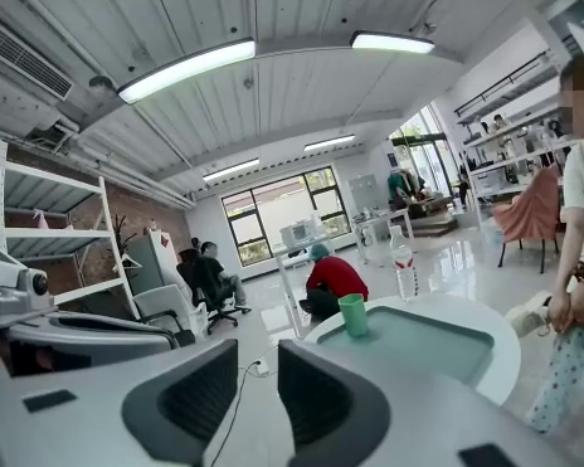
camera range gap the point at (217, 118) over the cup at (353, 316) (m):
2.00
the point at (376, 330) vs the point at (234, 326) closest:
point at (376, 330)
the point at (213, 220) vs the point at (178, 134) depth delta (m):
1.98
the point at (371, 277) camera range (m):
2.72
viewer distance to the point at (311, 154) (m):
4.86
